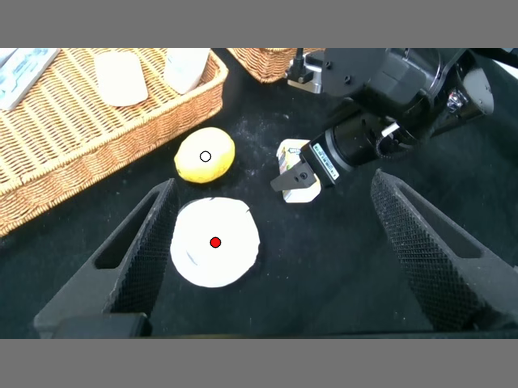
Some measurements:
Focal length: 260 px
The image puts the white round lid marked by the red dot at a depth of 0.31 m.
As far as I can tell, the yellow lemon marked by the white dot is 0.32 m from the camera.
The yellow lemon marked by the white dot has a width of 0.08 m.
